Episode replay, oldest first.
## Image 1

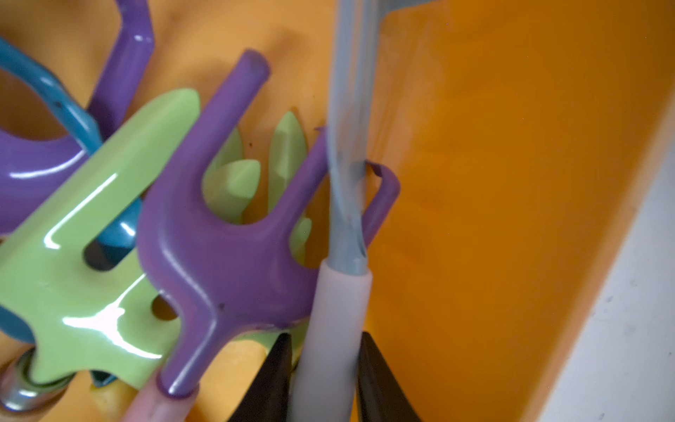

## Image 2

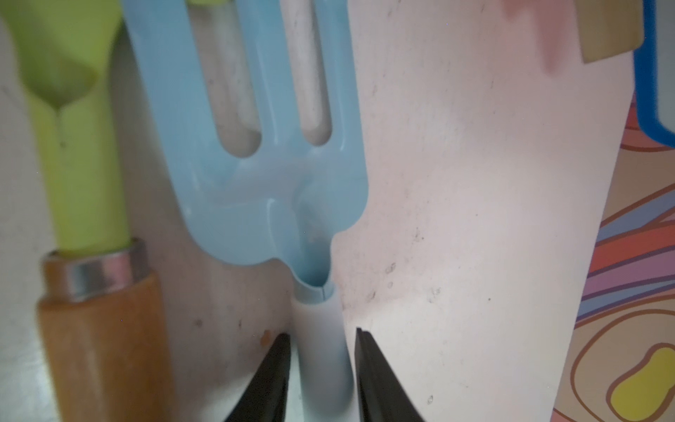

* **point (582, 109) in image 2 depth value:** 168mm
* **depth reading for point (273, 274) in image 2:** 89mm
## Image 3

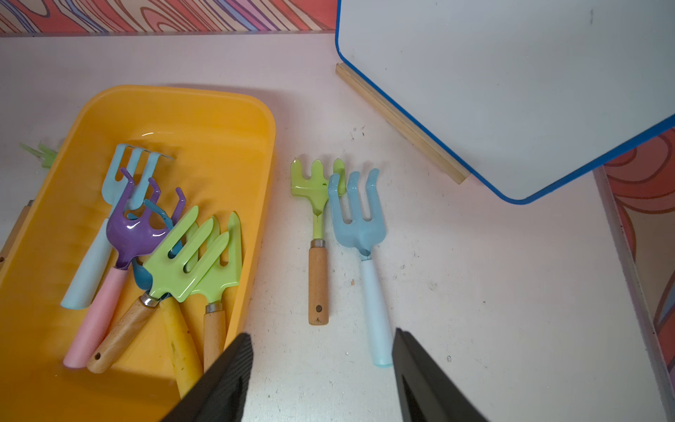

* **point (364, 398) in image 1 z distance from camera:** 74mm
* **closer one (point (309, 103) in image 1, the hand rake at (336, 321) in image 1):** The hand rake at (336, 321) in image 1
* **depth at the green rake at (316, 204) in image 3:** 305mm
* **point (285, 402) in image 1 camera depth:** 81mm
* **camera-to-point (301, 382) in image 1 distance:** 78mm
